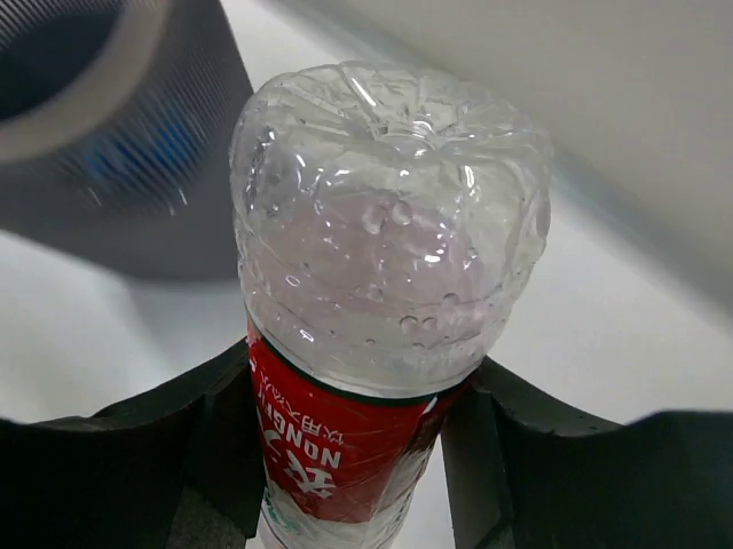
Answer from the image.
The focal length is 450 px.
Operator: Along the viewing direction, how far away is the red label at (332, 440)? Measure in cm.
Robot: I'd estimate 9.0 cm.
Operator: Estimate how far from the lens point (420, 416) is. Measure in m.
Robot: It's 0.089 m away.
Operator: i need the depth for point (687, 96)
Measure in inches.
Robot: That's 13.0 in.
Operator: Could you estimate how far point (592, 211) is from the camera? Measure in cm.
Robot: The camera is 50.9 cm from point (592, 211).
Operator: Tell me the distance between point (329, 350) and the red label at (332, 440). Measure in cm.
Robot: It comes to 2.2 cm.
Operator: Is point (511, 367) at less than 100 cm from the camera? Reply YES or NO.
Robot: YES
